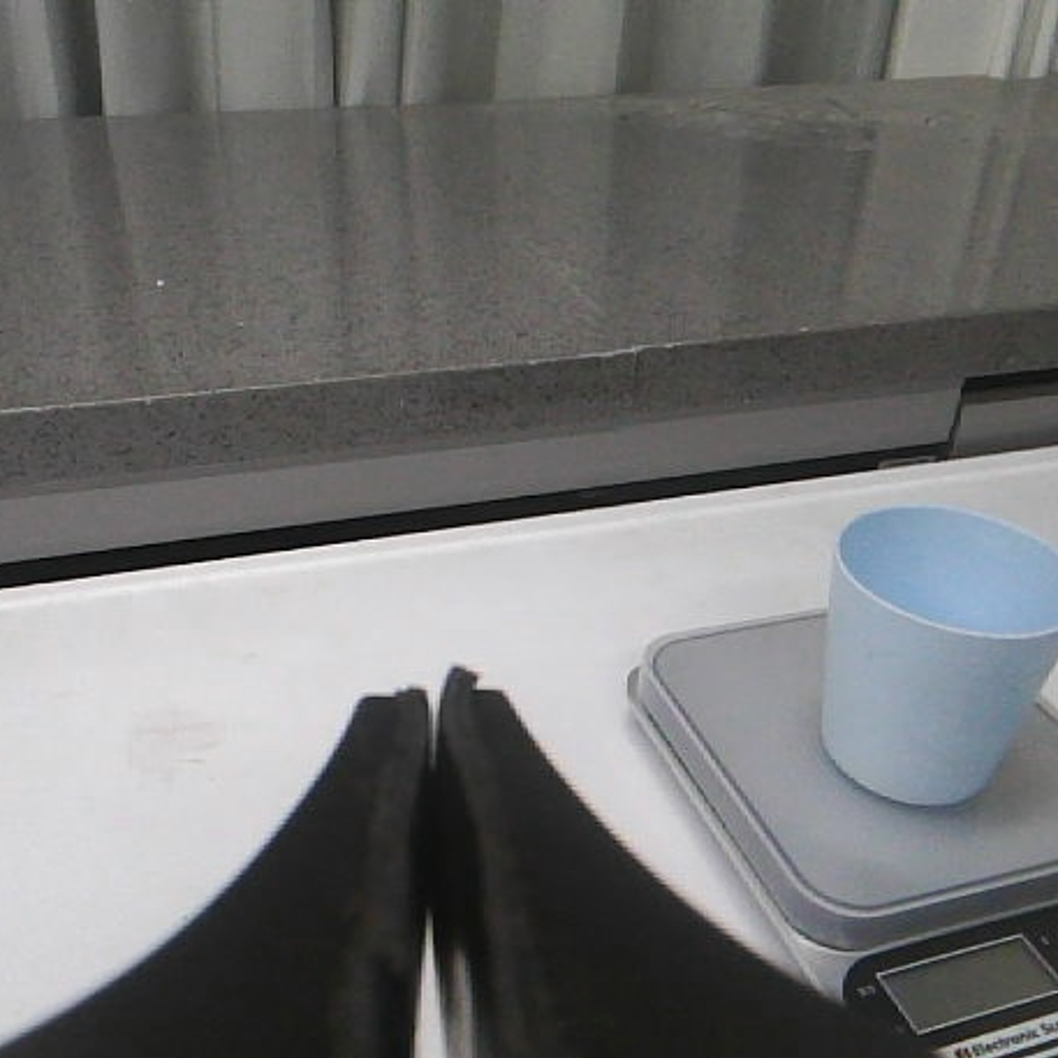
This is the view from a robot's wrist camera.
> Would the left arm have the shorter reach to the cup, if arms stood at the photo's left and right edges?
No.
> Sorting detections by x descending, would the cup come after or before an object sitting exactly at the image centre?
Before.
